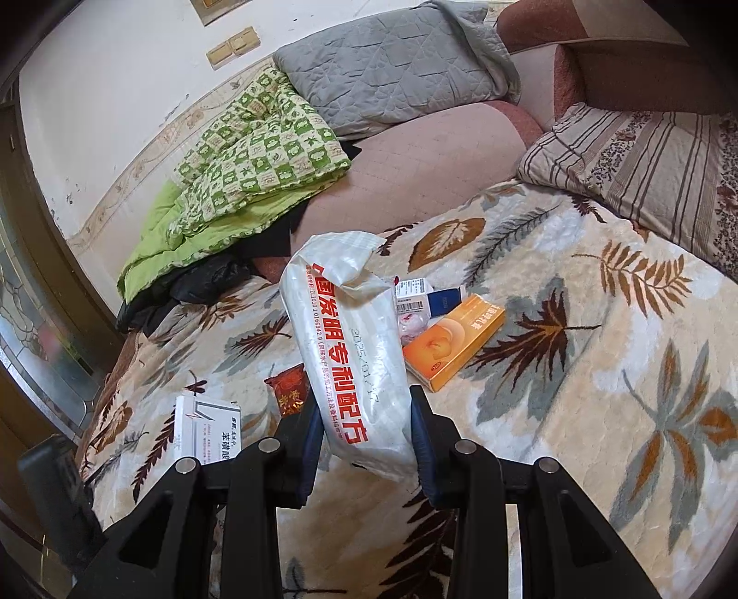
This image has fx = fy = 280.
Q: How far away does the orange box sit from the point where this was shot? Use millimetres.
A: 240
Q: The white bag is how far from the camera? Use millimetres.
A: 117
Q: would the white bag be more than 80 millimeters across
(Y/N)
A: N
